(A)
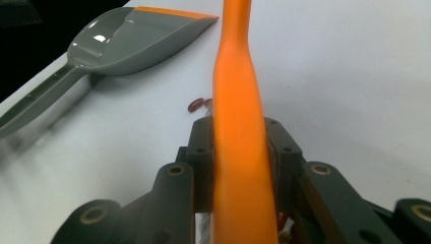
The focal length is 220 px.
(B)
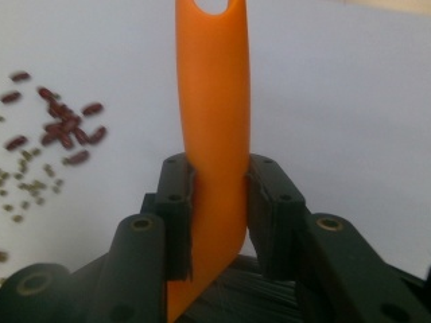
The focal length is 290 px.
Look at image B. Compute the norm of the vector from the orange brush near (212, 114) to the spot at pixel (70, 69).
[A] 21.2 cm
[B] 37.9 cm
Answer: A
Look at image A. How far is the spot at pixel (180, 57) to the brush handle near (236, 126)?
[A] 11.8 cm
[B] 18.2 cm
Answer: B
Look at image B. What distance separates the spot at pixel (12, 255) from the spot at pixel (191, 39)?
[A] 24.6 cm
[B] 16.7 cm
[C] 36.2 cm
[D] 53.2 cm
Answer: B
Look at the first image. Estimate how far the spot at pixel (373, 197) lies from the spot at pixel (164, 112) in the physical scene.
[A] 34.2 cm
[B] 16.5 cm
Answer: B
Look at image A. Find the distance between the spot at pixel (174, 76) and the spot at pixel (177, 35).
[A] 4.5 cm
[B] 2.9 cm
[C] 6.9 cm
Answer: A
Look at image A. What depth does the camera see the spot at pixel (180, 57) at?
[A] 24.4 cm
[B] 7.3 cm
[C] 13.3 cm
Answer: A
